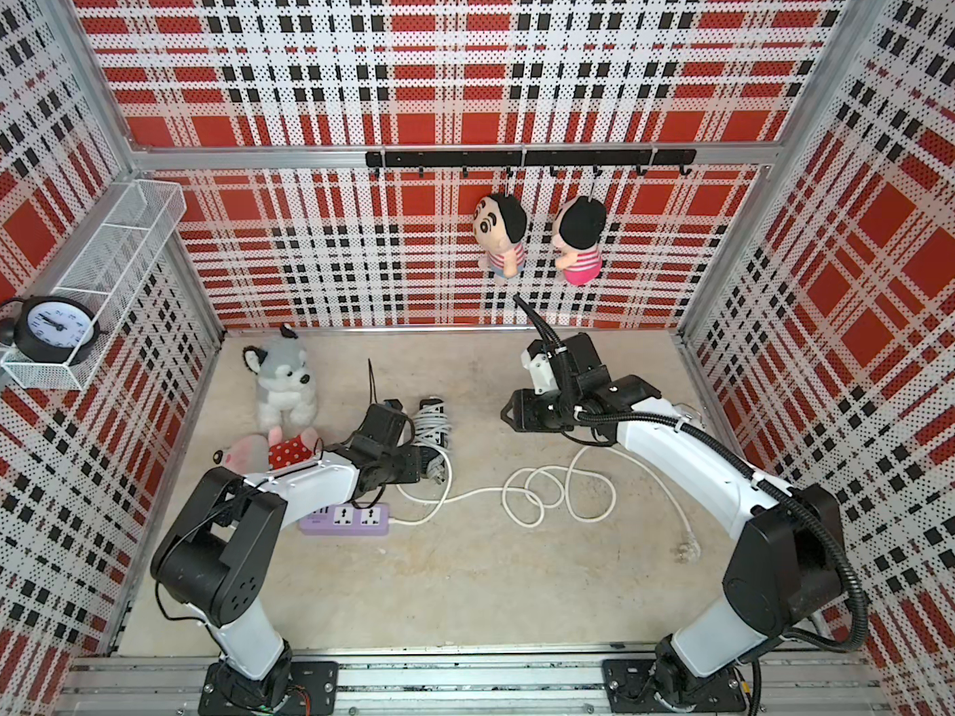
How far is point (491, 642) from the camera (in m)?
0.793
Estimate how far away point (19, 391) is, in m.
0.683
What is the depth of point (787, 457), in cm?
93.9
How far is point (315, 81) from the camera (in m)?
0.832
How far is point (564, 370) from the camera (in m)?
0.668
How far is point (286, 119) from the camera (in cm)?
87.9
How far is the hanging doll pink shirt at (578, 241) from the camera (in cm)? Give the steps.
True span ≈ 17.7 cm
Edges: (574, 286), (581, 196)
Span in pixels = √((581 - 574)² + (286 - 196)²) = 90 px
Focal length ≈ 500 px
Depth = focal length × true span / span in pixels = 500 × 17.7 / 90 = 98.3 cm
